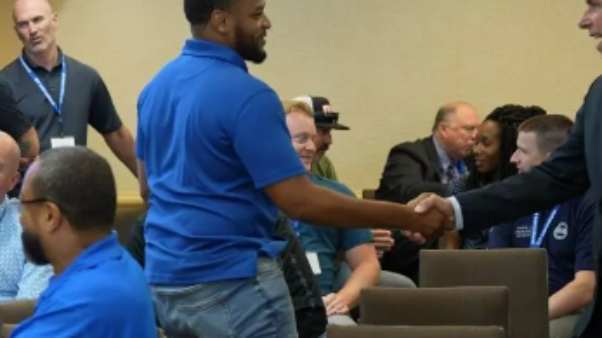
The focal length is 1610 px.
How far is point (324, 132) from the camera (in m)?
6.445
